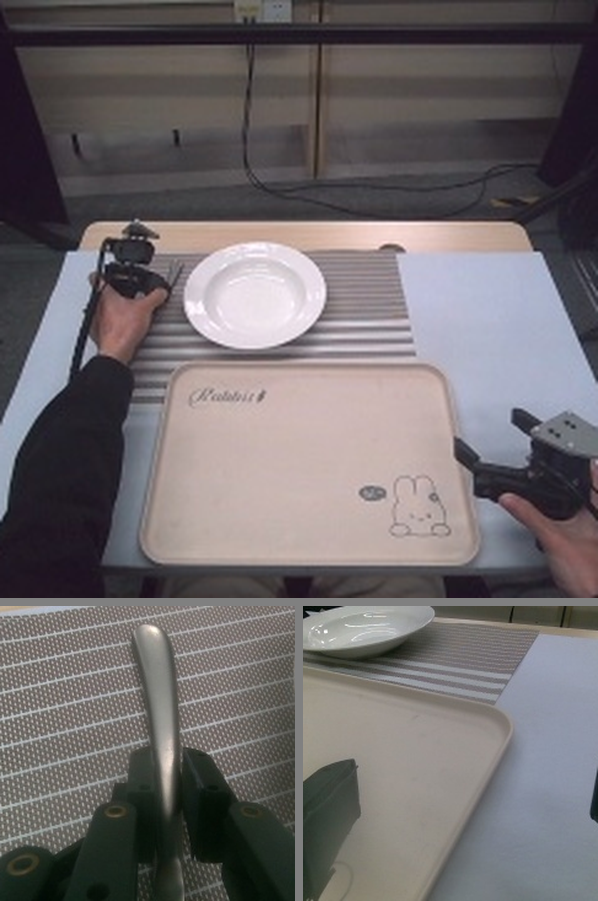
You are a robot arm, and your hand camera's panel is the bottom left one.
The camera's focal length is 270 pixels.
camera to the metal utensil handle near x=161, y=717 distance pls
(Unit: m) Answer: roughly 0.100 m
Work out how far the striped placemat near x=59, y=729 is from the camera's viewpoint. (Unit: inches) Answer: roughly 4.4 in
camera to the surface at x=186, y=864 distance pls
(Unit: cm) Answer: roughly 8.7 cm
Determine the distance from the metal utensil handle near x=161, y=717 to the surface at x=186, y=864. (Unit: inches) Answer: roughly 2.1 in
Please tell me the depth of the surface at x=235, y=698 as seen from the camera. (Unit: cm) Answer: roughly 12.5 cm
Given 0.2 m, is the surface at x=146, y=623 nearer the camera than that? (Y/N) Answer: Y
